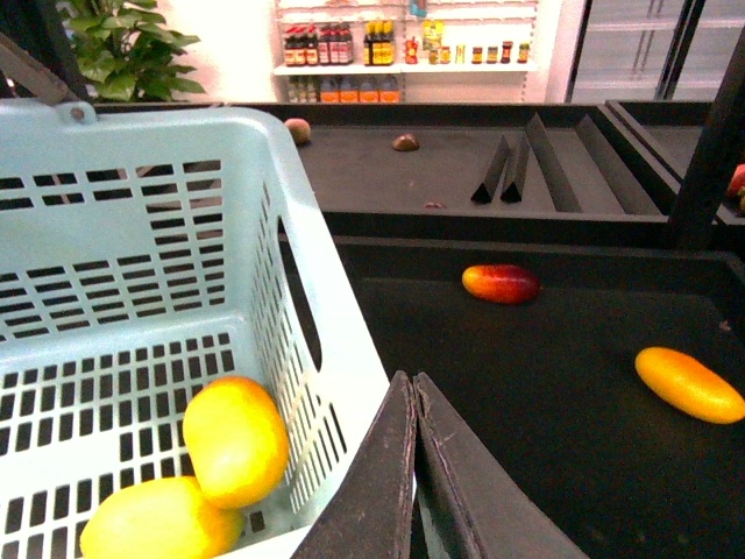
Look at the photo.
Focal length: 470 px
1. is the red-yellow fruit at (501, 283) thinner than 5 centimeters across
No.
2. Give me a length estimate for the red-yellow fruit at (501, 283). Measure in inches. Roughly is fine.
Maybe 5 inches.
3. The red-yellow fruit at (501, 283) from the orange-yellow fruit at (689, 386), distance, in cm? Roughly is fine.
Somewhere around 29 centimeters.
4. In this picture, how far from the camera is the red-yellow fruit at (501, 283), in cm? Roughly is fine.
75 centimeters or so.
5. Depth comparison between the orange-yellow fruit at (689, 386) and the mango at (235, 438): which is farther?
The orange-yellow fruit sits farther back.
